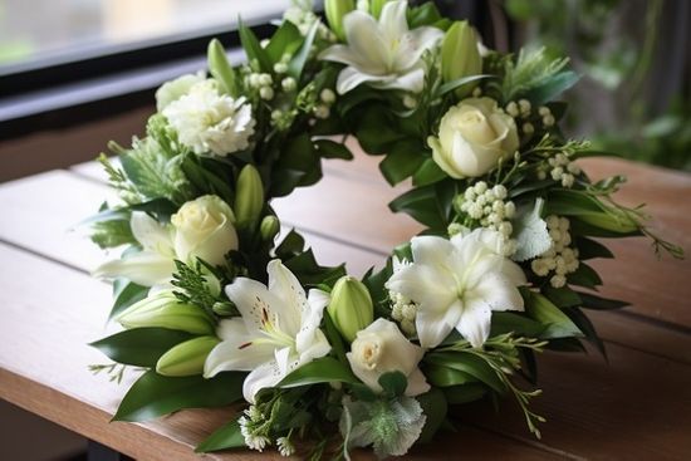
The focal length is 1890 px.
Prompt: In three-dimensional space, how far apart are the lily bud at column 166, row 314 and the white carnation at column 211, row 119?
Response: roughly 0.18 m

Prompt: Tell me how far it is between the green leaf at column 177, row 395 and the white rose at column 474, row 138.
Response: roughly 0.31 m

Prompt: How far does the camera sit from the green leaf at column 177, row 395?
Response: roughly 1.40 m

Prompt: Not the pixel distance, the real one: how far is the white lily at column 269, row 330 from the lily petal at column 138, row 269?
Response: roughly 0.15 m

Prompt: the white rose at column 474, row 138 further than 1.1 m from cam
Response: yes

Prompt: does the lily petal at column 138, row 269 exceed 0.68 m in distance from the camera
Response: yes

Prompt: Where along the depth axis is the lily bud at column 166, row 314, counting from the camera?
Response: roughly 1.42 m

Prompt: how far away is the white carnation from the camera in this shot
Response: roughly 1.51 m

